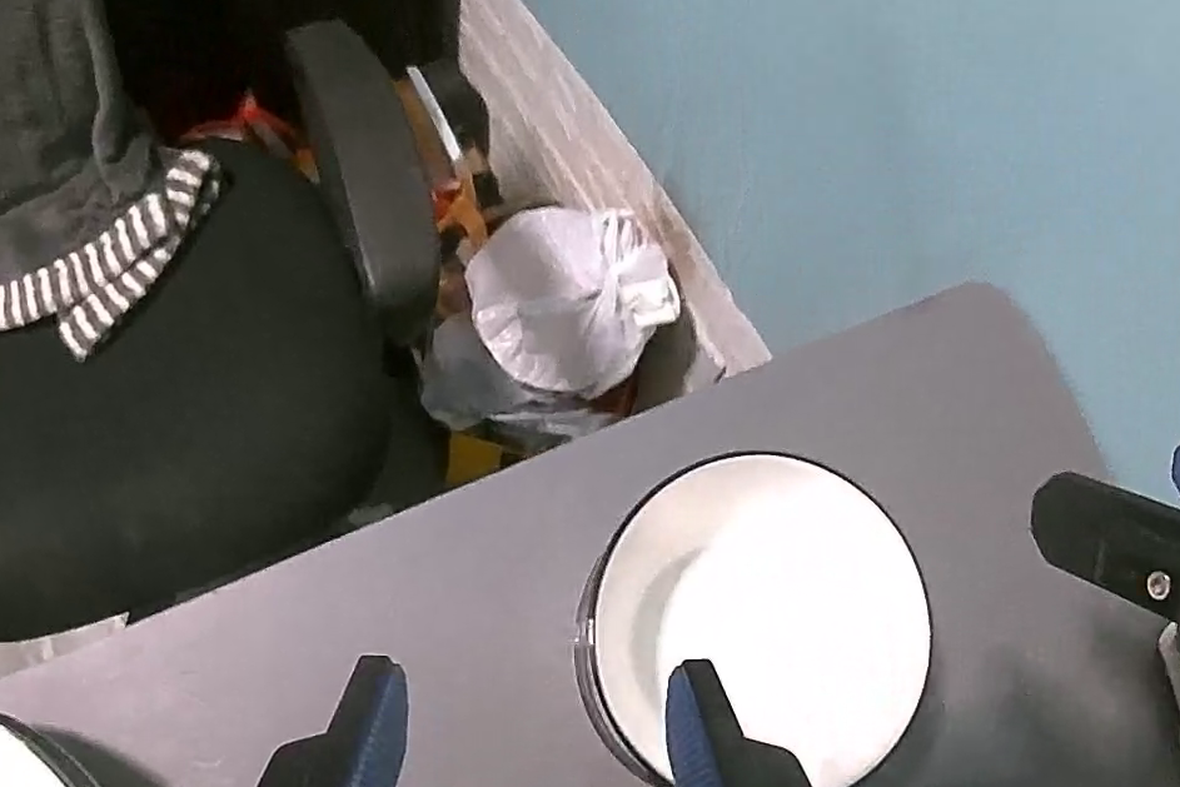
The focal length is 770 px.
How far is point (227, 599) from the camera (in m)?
0.289
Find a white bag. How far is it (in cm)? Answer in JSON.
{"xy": [573, 292], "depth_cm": 70.1}
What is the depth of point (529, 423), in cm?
78.3
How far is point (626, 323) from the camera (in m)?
0.696
